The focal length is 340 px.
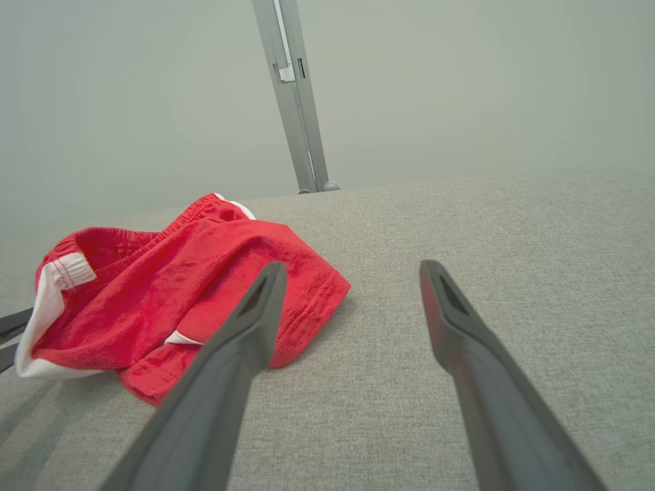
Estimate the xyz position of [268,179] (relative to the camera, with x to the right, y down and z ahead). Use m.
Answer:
(-0.124, -0.139, 0.708)

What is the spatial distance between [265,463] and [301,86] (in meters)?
0.582

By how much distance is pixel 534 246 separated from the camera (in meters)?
0.280

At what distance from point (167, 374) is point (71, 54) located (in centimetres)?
70.0

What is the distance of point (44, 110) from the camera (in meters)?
0.683

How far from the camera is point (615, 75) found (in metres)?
0.534

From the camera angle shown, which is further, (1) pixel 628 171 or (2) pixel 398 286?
(1) pixel 628 171

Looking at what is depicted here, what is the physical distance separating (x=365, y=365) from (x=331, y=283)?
0.059 m

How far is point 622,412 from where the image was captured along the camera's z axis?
167mm

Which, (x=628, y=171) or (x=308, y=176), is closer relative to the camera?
(x=628, y=171)

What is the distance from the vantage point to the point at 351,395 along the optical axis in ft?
0.660

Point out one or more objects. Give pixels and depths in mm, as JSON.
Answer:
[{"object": "garment", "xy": [177, 294], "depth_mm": 229}, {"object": "metal post", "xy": [293, 96], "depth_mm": 607}]

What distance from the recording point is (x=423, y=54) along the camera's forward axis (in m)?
0.551

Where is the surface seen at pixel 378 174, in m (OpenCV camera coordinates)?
(0.104, -0.146, 0.682)

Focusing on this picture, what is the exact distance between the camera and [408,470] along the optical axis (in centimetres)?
16.6

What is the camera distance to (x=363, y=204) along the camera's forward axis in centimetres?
38.3

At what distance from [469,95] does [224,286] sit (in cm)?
55.8

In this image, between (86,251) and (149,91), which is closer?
(86,251)
